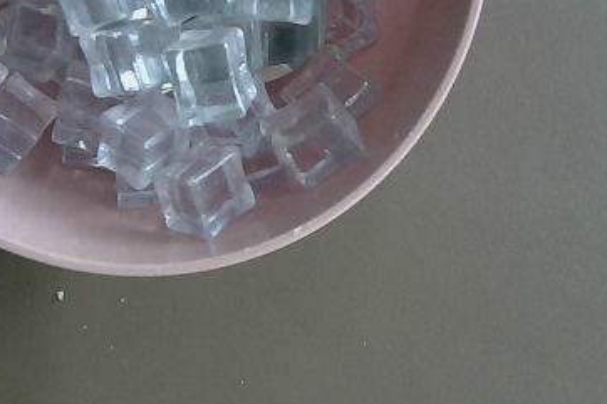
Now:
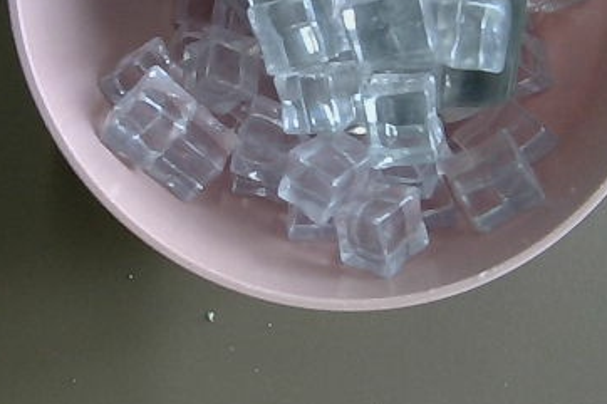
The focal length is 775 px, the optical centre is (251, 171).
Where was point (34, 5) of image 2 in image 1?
out of view
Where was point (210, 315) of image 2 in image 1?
[59, 295]
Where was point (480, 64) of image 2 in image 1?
[290, 16]
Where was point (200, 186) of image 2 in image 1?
[20, 158]
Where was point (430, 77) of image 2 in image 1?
[237, 31]
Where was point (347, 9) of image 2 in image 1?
out of view
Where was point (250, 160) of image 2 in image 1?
[71, 128]
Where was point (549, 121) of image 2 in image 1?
[376, 74]
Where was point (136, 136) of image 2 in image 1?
out of view
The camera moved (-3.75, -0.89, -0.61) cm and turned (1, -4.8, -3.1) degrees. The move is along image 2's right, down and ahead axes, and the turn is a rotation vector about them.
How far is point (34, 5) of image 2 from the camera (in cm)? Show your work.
Same point in image 1: out of view, so can't triangulate
Depth by eye ~ 23.5 cm
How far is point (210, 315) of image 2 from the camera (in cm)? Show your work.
Same point in image 1: (59, 295)
Lens distortion: small
Without the rotation = (59, 295) rotated by (-1, 4.8, 3.1) degrees = (120, 298)
Shift in x = 120 - 210 = -90 px
Pixels from centre = 120 - 251 = -131 px
Depth = (focal length * move right - pixels from centre * move ahead) / shift = (775 * (-3.75) - (-131) * (-0.61)) / (-90) = (-2906.25 - 79.91) / (-90) = -2986.16 / (-90) = 33.2 cm
